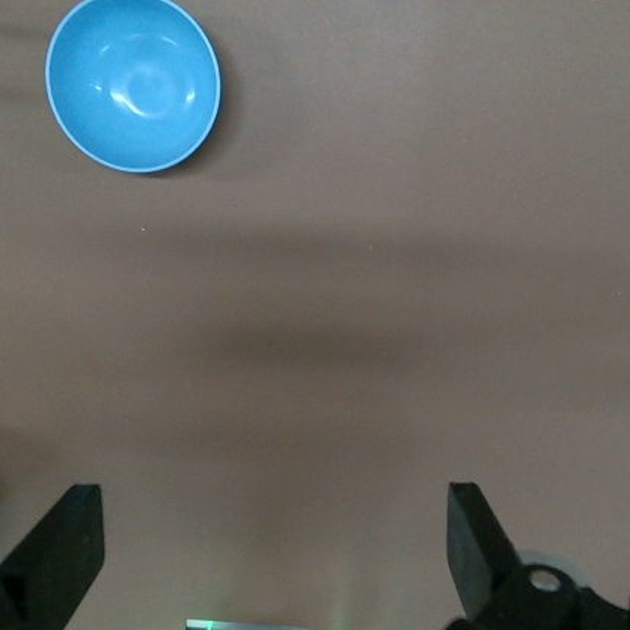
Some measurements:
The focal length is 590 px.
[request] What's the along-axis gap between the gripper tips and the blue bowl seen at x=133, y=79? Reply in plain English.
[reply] The approach depth from the fingertips to the blue bowl seen at x=133, y=79 is about 0.333 meters.
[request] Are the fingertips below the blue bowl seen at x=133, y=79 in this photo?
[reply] Yes.
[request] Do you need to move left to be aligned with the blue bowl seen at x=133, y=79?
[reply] Yes.
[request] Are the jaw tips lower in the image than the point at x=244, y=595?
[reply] No.
